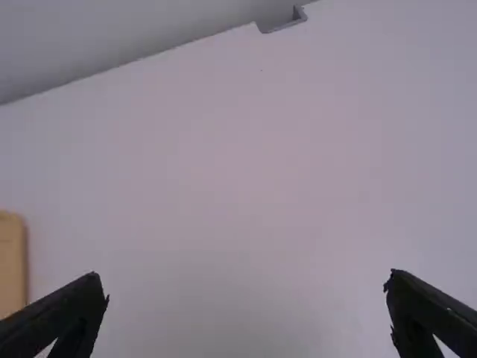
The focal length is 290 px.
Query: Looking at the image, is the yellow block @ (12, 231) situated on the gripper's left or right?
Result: left
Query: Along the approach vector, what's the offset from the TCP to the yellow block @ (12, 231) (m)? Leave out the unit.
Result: 0.185
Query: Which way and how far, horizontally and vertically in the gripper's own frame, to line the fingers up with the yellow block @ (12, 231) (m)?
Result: 0.251 to the left, then 0.112 down
